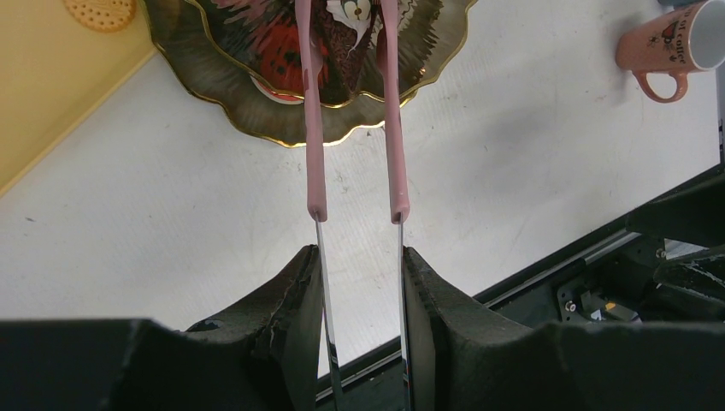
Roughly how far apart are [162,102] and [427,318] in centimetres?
32.4

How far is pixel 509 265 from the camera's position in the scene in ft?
1.548

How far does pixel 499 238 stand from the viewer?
1.503 feet

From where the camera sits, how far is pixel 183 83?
11.32 inches

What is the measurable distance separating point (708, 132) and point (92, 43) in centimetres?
75.9

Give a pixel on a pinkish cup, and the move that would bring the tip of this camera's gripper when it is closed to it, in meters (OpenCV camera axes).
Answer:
(675, 47), offset (0.325, -0.188, 0.234)

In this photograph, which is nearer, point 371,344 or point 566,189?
point 371,344

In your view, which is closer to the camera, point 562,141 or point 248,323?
point 248,323

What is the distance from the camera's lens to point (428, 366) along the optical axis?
81 mm

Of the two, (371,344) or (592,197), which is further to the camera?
(592,197)

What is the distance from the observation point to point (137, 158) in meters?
0.321

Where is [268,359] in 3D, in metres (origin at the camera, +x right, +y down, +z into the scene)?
(-0.017, 0.026, 0.065)

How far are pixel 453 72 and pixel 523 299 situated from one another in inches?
12.06

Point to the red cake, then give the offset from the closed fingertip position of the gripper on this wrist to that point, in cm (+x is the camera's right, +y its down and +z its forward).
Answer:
(278, 62), offset (-7.1, -13.9, 15.4)

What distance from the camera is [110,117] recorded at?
30.9cm

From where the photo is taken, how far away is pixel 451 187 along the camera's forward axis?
16.63 inches

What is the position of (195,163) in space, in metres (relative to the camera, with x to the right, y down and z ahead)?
(-0.157, -0.042, 0.337)

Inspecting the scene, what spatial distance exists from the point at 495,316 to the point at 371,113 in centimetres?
28.7

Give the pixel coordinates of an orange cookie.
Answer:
(101,12)

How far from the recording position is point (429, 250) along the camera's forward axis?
430 millimetres
